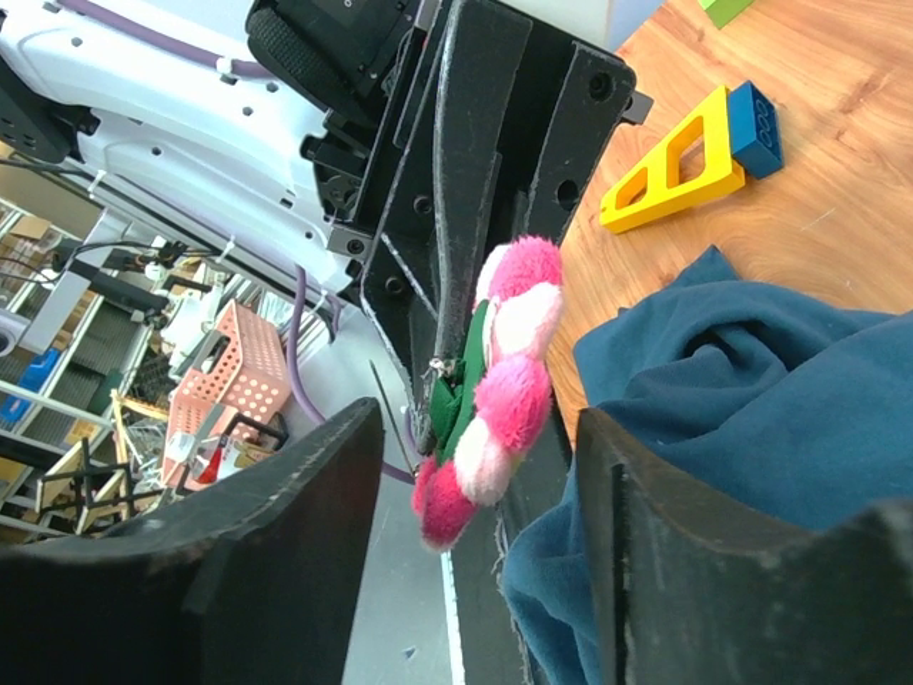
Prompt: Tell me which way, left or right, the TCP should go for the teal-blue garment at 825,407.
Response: Right

